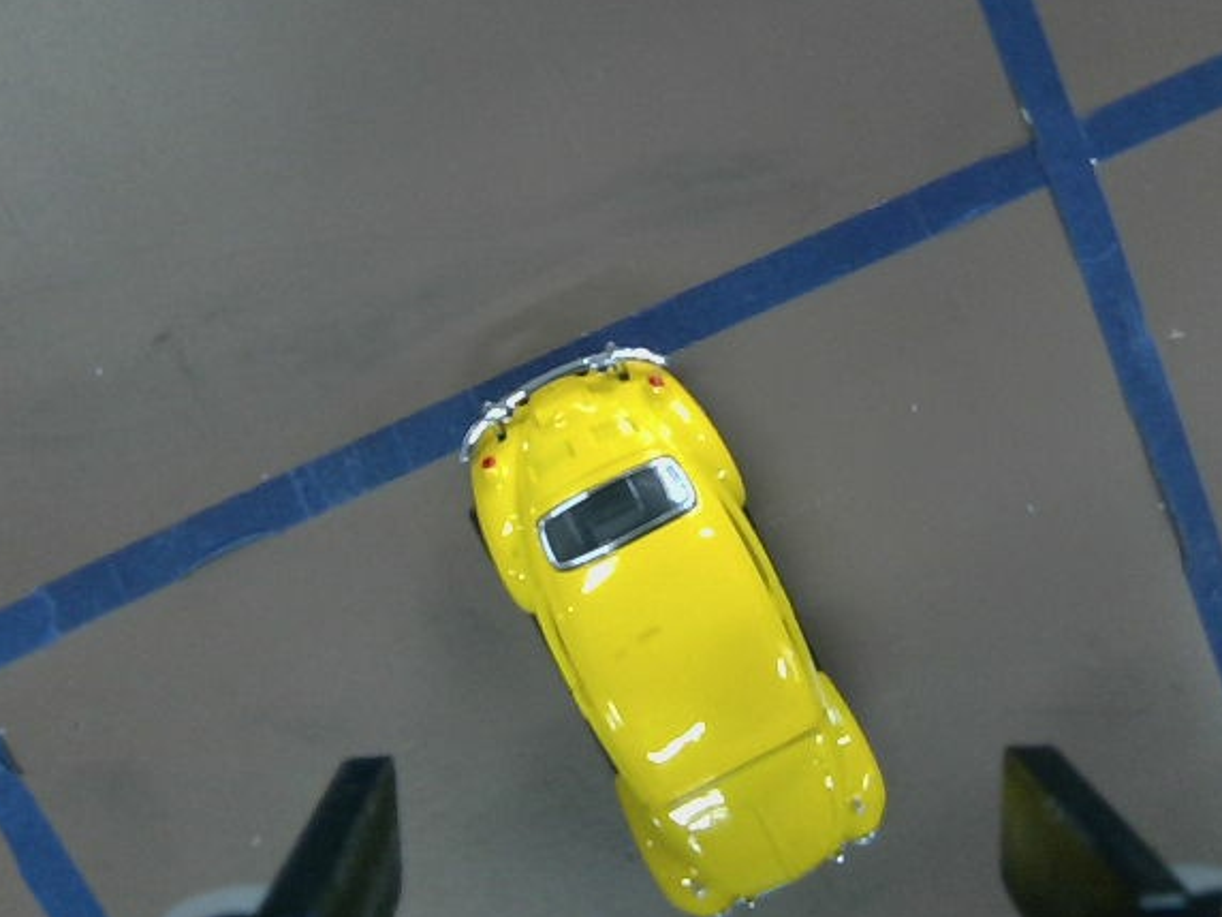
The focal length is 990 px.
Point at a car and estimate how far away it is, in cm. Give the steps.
Position in the image: (612, 522)
Endpoints: (545, 375), (796, 878)
Span in the image = √((796 - 545)² + (878 - 375)²) = 562 px
Real span ≈ 10.2 cm
Distance from the camera = focal length · real span / span in the image = 990 · 10.2 / 562 = 18.0 cm
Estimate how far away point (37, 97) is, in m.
0.174
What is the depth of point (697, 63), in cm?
18.4
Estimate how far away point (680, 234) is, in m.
0.188
